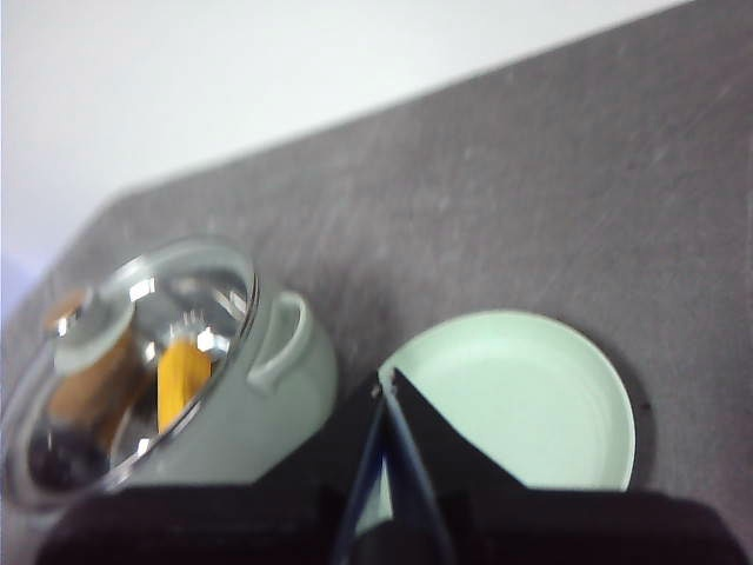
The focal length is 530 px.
Input: What is the projected distance from the fingertips to the plate at 524,387 along the approach direction?
Output: 21.5 cm
Input: Quick one: lateral offset from the jaws to the lid at 79,418?
Output: left by 25.8 cm
Input: Sideways, where's the plate at 524,387 compared to the fingertips?
Output: right by 10.1 cm
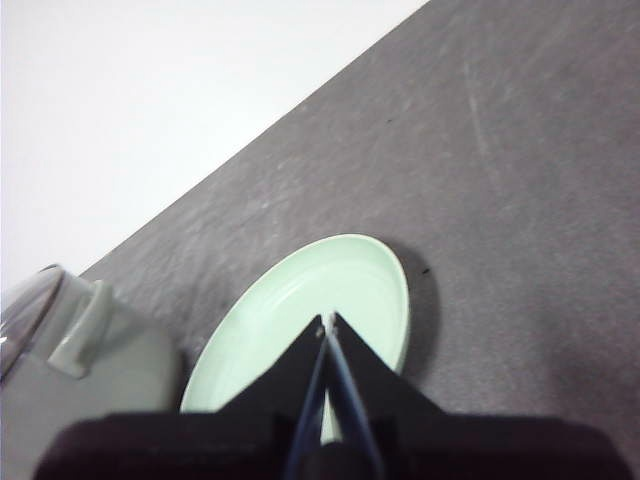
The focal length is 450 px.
Input: What is the projected distance from the fingertips to the lid at 27,302 along the approach direction?
Output: 27.8 cm
Input: Quick one: lateral offset from the jaws to the lid at 27,302?
Output: left by 29.5 cm
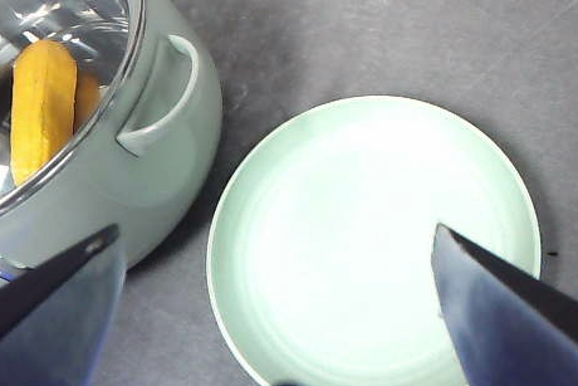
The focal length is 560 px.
Input: What is the projected distance from the fingertips to the plate at 332,209 along the approach direction?
Output: 22.2 cm
Input: Quick one: lateral offset from the jaws to the plate at 332,209?
Output: right by 3.7 cm
